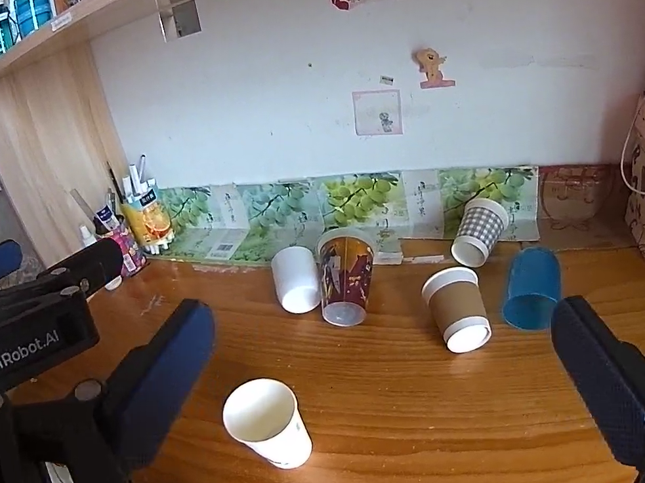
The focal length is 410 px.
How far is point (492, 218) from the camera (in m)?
0.57
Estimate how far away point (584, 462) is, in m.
0.28
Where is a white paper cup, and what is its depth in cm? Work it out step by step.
Pixel: (485, 218)
Endpoints: (459, 226), (497, 239)
Apparent size = sqrt((497 - 459)^2 + (239 - 226)^2) = 40 px
Actual size ≈ 5.9 cm
Distance from the camera = focal length * actual size / apparent size = 410 * 5.9 / 40 = 60.5 cm
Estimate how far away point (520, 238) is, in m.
0.60
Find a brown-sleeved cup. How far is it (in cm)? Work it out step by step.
Pixel: (449, 292)
Endpoints: (433, 316), (482, 303)
Apparent size = sqrt((482 - 433)^2 + (316 - 303)^2) = 51 px
Actual size ≈ 5.8 cm
Distance from the camera = focal length * actual size / apparent size = 410 * 5.8 / 51 = 46.6 cm
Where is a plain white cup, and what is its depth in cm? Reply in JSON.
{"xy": [296, 280], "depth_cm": 52.6}
